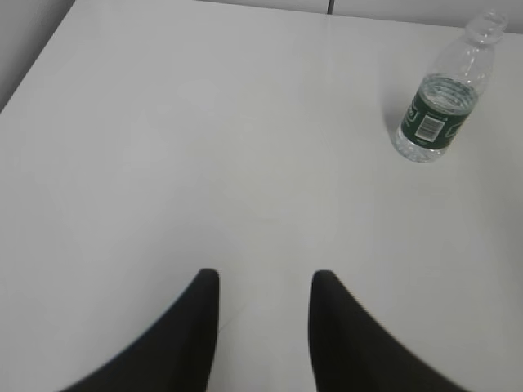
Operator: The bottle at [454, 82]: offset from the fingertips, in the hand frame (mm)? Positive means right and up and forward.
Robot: (+184, +22, +305)
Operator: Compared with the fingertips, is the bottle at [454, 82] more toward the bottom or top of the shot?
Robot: top
